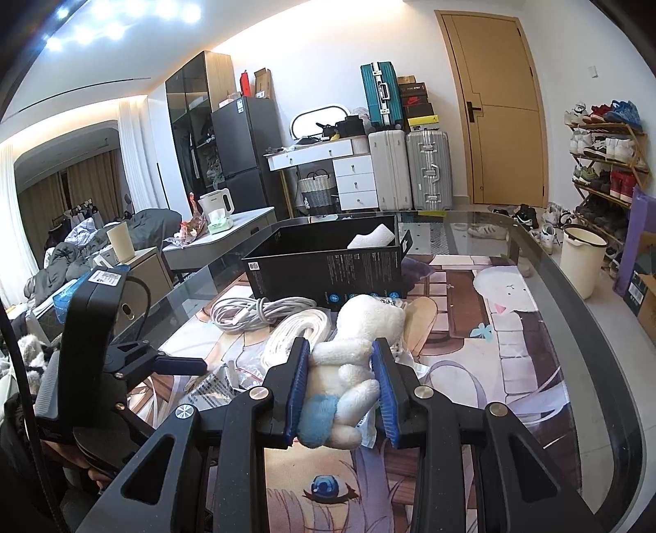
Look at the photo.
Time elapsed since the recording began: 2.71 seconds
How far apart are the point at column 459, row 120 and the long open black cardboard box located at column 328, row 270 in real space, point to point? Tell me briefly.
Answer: approx 2.49 meters
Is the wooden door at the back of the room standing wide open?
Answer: No, the wooden door is closed.
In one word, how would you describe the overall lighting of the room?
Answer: Bright
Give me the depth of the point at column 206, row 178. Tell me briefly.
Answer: Close to 2.54 meters.
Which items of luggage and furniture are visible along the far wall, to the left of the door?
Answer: Suitcases, a white desk with drawers, and a refrigerator.
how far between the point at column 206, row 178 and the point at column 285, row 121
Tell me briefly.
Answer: 1.17 meters
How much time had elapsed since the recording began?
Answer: The elapsed time since the recording began was 2.71 seconds.
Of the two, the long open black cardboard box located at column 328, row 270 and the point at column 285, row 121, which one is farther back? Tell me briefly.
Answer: Probably the point at column 285, row 121.
